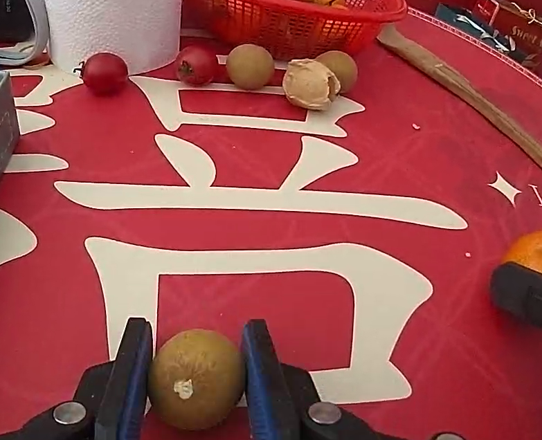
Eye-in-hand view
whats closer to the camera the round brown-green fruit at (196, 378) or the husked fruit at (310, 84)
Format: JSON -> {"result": "round brown-green fruit"}
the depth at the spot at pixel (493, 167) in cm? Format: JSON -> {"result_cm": 23.8}
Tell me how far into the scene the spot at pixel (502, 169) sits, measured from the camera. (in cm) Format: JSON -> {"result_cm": 23.9}
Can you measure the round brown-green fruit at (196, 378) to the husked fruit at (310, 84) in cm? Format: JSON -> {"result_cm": 15.9}
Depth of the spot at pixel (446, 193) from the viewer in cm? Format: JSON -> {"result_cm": 20.7}
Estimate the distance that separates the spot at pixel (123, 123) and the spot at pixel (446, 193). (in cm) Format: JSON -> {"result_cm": 16.4}
